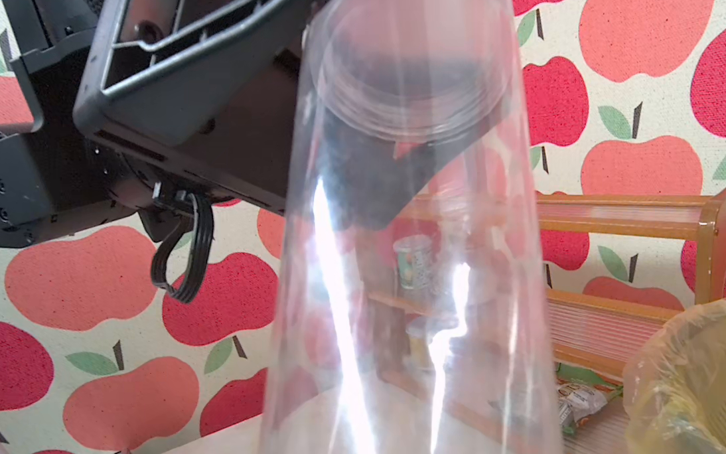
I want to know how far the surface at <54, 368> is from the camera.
Estimated at 68.9 centimetres.
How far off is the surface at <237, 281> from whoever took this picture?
Close to 77.4 centimetres.
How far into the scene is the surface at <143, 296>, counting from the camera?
It's roughly 72.3 centimetres from the lens.
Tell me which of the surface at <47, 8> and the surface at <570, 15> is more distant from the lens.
Probably the surface at <570, 15>.
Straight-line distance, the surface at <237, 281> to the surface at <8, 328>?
It's about 30.9 centimetres.
